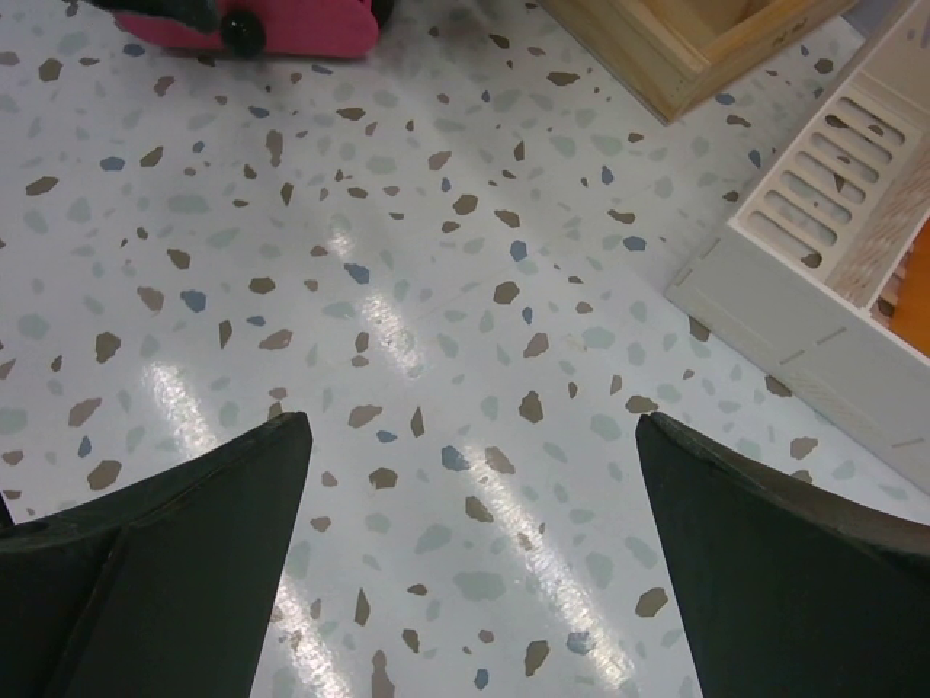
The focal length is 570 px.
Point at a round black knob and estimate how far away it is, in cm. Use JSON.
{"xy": [243, 37], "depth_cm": 38.1}
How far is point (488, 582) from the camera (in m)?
0.32
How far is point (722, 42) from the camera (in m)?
0.39
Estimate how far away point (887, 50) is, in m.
0.43
